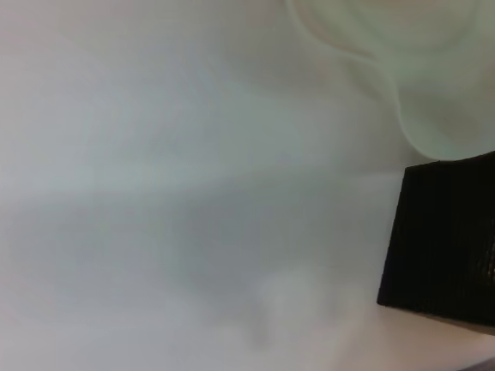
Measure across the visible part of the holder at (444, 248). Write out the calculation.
Physical span ≈ 7.2 cm
Opposite edges: (435, 162), (435, 320)
Span in pixels = 320 − 162 = 158 px
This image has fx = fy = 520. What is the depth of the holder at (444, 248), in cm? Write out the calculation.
Distance from the camera = focal length × physical span / span in pixels = 520 × 7.2 / 158 = 23.7 cm
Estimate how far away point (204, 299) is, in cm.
22.5
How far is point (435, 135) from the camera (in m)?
0.270
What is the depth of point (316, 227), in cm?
24.6
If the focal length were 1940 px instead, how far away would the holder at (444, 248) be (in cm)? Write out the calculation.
Distance from the camera = focal length × physical span / span in pixels = 1940 × 7.2 / 158 = 88.4 cm
